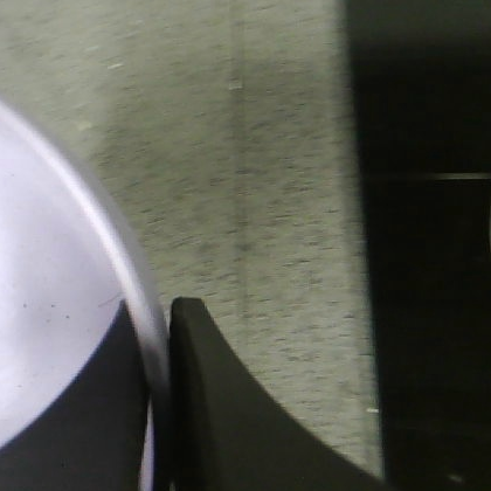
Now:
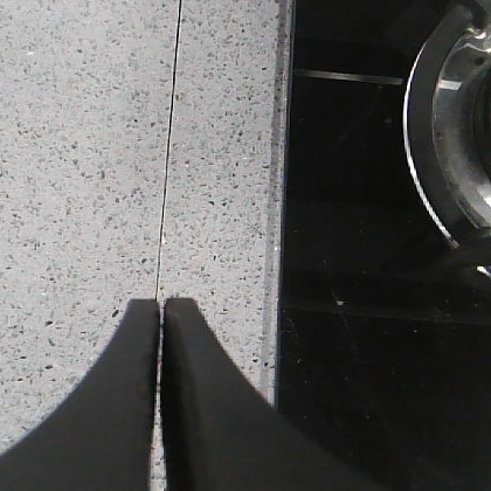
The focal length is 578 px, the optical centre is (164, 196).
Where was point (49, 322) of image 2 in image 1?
out of view
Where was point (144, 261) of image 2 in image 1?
hidden
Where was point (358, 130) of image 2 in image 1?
[439, 272]
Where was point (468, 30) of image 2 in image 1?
out of view
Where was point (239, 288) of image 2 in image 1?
hidden
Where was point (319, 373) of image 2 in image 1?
out of view
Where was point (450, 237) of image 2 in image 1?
out of view
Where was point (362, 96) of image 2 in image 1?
[440, 234]
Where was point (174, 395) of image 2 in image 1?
on the gripper
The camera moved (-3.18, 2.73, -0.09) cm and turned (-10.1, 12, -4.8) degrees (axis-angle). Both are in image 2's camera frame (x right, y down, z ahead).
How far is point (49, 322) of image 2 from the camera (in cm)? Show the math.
Same point in image 1: out of view, so can't triangulate
Depth by eye ≈ 26.8 cm
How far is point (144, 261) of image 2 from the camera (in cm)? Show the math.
Same point in image 1: hidden, so can't triangulate
Depth by eye ≈ 27.7 cm
